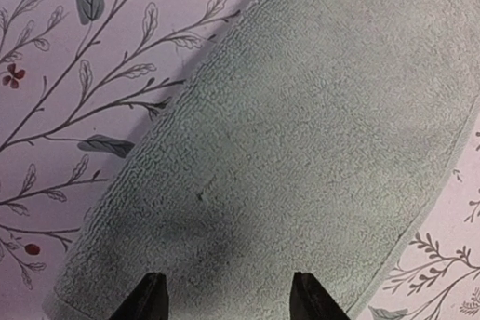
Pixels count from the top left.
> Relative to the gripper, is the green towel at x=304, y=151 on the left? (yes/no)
No.
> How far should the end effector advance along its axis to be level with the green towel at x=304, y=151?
Around 53 millimeters.
